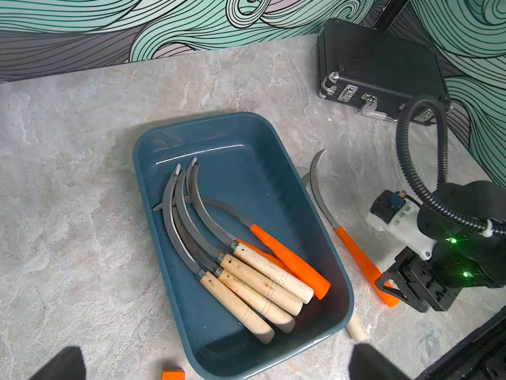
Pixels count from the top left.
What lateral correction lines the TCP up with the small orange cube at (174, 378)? 5.3 centimetres to the left
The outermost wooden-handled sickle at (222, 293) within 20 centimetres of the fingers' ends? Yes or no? no
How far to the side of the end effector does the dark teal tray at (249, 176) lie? 6.0 centimetres to the right
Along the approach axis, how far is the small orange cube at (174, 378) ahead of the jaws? 14.4 centimetres
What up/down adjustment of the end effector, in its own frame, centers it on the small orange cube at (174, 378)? 25.3 centimetres down
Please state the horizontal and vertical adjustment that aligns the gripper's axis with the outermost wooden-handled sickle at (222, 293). 0.8 centimetres to the right / 21.4 centimetres down
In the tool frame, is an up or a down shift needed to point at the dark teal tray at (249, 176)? down
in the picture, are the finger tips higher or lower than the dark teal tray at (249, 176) lower
